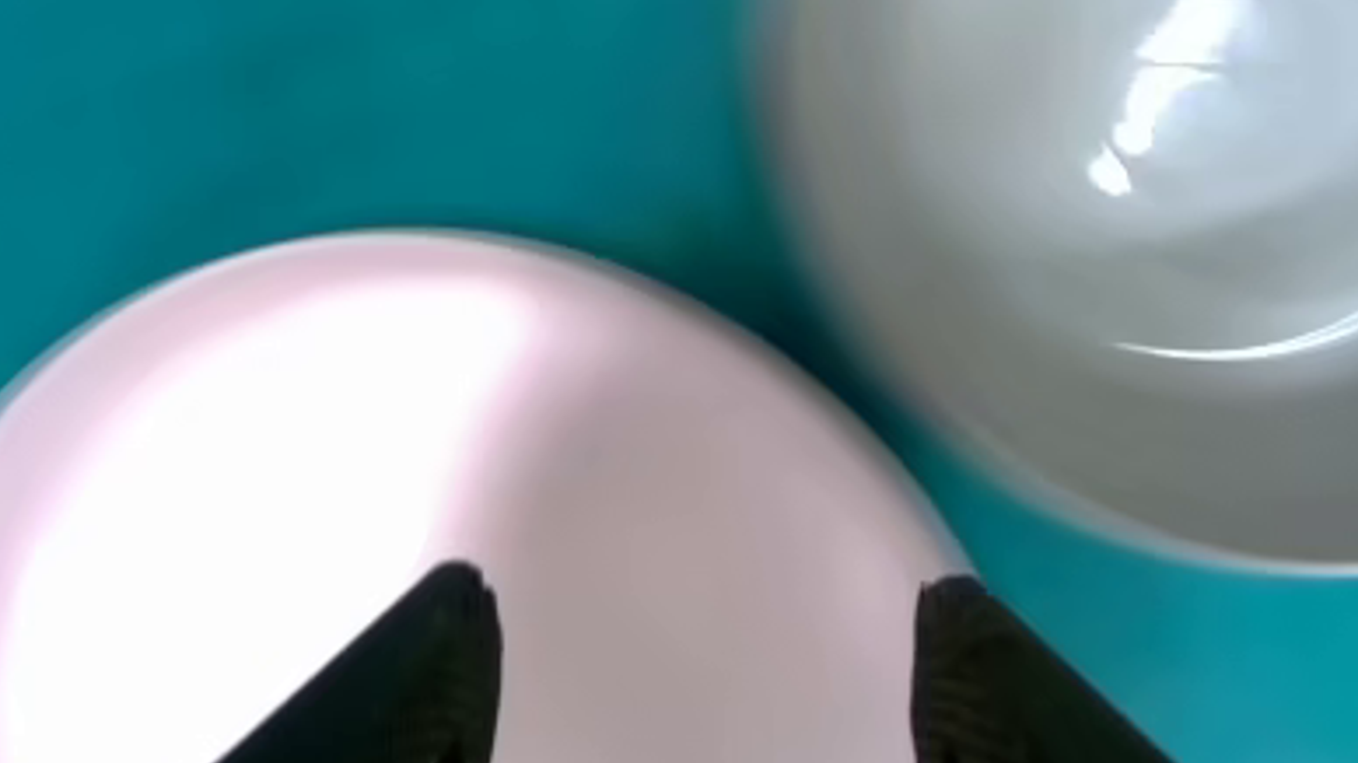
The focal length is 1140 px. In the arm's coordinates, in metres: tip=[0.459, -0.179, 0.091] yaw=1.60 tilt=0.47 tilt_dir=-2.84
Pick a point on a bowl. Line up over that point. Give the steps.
Bowl: pixel (1293, 26)
Spot straight below the gripper: (769, 447)
Gap right in the image ≈ 0.075 m
Gap up in the image ≈ 0.062 m
Image right, in the arm's axes = (cos(yaw), sin(yaw)) = (cos(1.60), sin(1.60)) = (-0.029, 1.000)
Image up, in the arm's axes = (-sin(yaw), cos(yaw)) = (-1.000, -0.029)
Move = gap right * image right + gap up * image up = 0.075 * (-0.029, 1.000) + 0.062 * (-1.000, -0.029) = (-0.064, 0.073) m
Goal = tip + move = (0.459, -0.179) + (-0.064, 0.073) = (0.395, -0.106) m
Distance to move = sqrt((-0.064)^2 + 0.073^2) = 0.097 m
Lined up already (within 0.02 m)? 0.097 >= 0.02, so no
